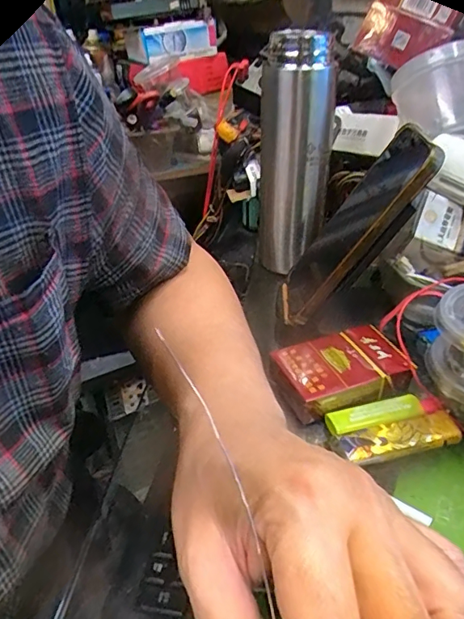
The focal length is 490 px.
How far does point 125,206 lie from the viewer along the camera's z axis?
0.335 meters

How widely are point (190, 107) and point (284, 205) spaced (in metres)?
0.452

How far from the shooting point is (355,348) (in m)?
0.360

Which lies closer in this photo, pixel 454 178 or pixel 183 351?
pixel 183 351

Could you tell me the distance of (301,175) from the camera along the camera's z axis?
45.7 centimetres

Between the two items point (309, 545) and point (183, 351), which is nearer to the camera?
point (309, 545)

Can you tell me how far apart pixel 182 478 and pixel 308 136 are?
0.330 metres

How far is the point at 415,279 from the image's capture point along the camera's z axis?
37.6cm

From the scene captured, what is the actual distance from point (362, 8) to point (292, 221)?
1.450 ft

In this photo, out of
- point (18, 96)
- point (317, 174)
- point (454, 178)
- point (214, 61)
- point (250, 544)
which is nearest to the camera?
point (250, 544)

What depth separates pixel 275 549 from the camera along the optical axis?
0.526 feet

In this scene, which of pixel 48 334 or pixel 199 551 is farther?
pixel 48 334

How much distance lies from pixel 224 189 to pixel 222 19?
416 mm

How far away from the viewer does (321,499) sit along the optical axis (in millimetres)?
167

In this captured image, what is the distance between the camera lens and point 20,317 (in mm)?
240

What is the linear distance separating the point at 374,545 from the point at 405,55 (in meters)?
0.456

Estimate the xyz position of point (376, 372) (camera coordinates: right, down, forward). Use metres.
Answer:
(0.100, 0.044, 0.338)

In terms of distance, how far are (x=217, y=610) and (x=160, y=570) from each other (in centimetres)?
21.0

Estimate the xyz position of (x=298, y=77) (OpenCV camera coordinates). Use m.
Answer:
(0.056, -0.196, 0.413)

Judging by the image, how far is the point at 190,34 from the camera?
86.0 cm

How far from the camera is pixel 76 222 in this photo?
0.300m

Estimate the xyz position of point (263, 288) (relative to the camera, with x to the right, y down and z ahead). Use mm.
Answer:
(34, -23, 521)

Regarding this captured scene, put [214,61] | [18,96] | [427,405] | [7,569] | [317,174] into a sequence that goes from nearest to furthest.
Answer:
[18,96] → [7,569] → [427,405] → [317,174] → [214,61]
